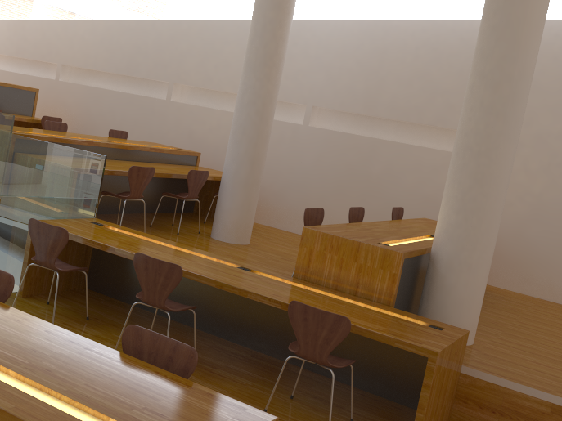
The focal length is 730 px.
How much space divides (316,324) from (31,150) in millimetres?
3533

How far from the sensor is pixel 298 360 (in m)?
5.25

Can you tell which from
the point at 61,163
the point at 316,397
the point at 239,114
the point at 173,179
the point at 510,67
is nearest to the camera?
the point at 316,397

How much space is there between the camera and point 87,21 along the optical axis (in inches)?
429

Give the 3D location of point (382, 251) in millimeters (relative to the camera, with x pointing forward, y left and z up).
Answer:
(5023, -689, -278)

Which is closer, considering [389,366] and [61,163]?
[389,366]

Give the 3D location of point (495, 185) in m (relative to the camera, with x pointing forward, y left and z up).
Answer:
(5.17, -1.49, 0.18)

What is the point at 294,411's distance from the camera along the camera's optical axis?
173 inches

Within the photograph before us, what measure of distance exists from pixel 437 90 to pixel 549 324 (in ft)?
10.1

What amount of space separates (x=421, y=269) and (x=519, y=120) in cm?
128

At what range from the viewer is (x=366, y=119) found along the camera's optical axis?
30.0ft

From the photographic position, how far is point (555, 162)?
798cm

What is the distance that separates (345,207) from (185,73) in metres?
3.04

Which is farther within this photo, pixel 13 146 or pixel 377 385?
pixel 13 146

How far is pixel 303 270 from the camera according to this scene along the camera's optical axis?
5.29 m

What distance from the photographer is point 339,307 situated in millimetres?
4644

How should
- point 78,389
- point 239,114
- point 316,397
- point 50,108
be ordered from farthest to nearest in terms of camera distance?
point 50,108
point 239,114
point 316,397
point 78,389

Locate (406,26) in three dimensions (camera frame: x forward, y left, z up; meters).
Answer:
(8.67, -1.49, 2.19)

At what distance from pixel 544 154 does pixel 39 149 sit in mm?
5266

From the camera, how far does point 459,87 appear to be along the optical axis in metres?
8.41

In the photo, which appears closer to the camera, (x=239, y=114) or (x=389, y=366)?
(x=389, y=366)

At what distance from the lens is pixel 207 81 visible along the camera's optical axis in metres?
9.93

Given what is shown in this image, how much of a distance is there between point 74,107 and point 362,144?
4739 millimetres
